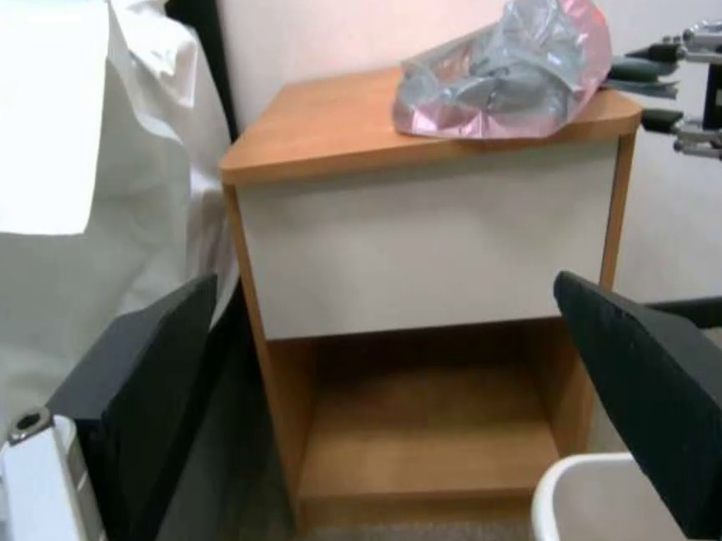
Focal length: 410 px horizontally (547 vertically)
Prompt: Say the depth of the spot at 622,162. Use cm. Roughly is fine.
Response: 37 cm, roughly.

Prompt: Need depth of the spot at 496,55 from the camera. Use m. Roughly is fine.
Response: Roughly 0.42 m from the viewpoint.

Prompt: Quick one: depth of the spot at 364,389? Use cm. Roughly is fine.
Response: Around 70 cm.

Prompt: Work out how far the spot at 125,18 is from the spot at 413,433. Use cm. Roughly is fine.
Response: Roughly 55 cm in a straight line.

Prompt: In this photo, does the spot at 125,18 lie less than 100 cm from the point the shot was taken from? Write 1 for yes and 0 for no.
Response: 1

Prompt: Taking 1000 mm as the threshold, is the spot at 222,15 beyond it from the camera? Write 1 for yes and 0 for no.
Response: 0

